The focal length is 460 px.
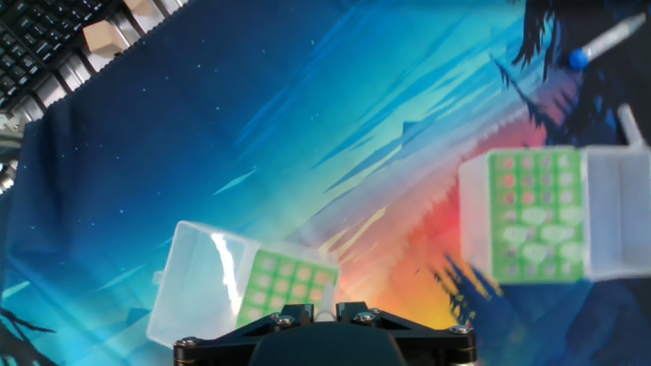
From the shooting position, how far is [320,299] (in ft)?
1.47

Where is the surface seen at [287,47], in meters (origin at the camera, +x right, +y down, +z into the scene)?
(-0.054, -0.183, 0.590)

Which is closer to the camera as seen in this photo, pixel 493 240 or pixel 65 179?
pixel 493 240

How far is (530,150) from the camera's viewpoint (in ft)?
1.46

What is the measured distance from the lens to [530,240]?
441 millimetres

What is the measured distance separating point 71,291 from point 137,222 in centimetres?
12.1

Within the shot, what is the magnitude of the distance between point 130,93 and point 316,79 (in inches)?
9.47

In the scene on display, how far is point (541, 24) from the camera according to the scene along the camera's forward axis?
1.905 ft

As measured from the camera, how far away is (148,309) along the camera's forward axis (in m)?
0.59

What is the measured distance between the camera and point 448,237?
1.908ft

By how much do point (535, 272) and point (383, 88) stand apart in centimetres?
28.4

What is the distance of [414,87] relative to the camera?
58.5 cm

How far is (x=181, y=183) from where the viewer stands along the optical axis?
59.1cm

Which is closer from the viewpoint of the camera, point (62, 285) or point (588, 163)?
point (588, 163)

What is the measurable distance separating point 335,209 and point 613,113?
0.37 metres

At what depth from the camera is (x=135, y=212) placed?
59.2 centimetres

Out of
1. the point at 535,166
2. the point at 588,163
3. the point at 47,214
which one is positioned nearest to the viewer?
the point at 535,166

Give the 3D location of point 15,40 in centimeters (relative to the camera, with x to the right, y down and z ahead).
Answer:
(-39.3, -18.7, 57.4)

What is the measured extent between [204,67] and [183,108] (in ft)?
0.19

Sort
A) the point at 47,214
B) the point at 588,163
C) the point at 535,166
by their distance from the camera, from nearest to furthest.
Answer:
the point at 535,166, the point at 588,163, the point at 47,214

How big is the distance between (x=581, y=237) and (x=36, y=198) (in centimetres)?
61.0

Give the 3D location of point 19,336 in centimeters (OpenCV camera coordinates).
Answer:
(-39.5, 18.7, 58.4)
